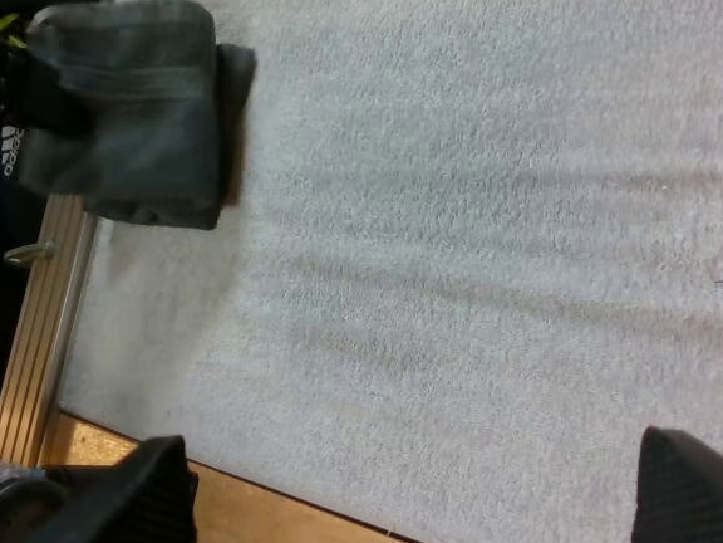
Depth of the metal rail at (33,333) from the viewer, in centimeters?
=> Roughly 72 centimeters.
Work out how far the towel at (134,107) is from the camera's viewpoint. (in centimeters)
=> It's 59 centimeters away.
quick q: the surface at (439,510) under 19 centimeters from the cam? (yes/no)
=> No.
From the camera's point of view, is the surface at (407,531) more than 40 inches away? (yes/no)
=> No.
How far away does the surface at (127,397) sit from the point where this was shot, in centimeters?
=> Looks like 63 centimeters.
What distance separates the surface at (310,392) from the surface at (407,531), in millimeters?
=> approx 112 millimeters
